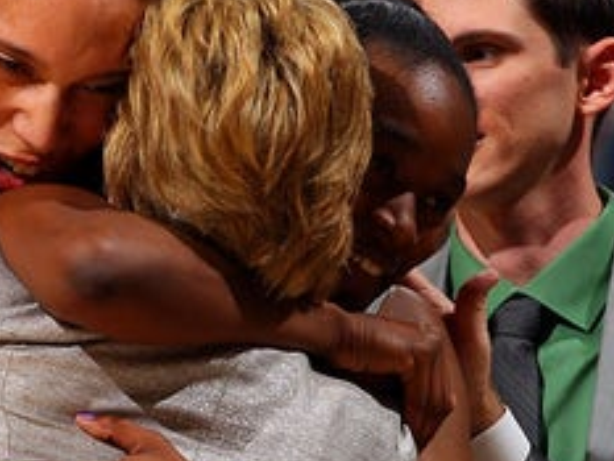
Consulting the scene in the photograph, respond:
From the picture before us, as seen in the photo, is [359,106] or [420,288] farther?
[420,288]

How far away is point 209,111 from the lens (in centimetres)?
492

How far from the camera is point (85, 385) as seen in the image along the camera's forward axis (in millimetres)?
4989

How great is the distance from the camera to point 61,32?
17.3 feet

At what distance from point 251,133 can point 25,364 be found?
32 cm

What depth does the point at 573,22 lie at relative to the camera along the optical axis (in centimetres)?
739

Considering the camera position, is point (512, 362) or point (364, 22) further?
point (512, 362)

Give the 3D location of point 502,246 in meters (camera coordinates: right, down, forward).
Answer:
(0.28, 0.02, 7.45)

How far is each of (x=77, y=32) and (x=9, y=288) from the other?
388mm

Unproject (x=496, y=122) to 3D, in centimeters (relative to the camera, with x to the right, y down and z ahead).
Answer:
(27, -15, 720)

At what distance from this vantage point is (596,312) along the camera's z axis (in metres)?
7.17

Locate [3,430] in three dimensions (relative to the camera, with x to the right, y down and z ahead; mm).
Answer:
(-297, 196, 4983)

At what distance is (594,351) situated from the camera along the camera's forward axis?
23.2 feet

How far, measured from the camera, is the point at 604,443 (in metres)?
6.81

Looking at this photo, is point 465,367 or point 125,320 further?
point 465,367

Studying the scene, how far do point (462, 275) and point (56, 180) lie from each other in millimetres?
1874

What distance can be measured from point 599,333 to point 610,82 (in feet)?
1.75

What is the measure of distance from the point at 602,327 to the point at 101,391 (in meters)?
2.18

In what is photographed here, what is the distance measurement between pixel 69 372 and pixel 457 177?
0.72m

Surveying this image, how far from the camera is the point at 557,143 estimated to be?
7309 millimetres

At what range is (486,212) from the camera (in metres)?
7.42
